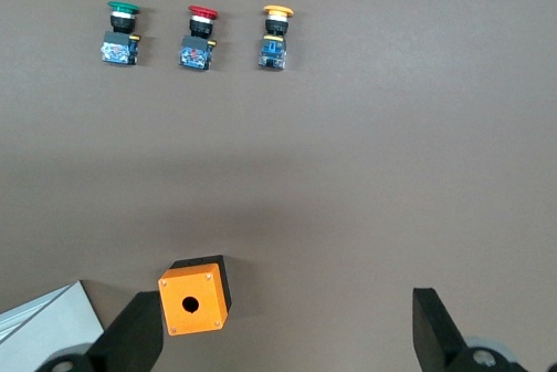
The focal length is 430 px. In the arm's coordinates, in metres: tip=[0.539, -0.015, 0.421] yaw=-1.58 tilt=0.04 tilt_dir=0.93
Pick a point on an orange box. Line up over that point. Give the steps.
Orange box: at (196, 299)
Going straight down, the gripper lands at: (315, 156)
Error right in the picture: about -0.157 m
Error up in the picture: about -0.178 m
Picture right, in the arm's axes = (cos(yaw), sin(yaw)) = (cos(-1.58), sin(-1.58)) = (-0.009, -1.000)
Picture up, in the arm's axes = (-sin(yaw), cos(yaw)) = (1.000, -0.009)
Move = error right * picture right + error up * picture up = -0.157 * (-0.009, -1.000) + (-0.178) * (1.000, -0.009) = (-0.177, 0.159) m
Target = tip + move = (0.539, -0.015) + (-0.177, 0.159) = (0.362, 0.144) m
Length of the move = sqrt((-0.177)^2 + 0.159^2) = 0.238 m
Lined up already (within 0.02 m)? 0.238 >= 0.02, so no
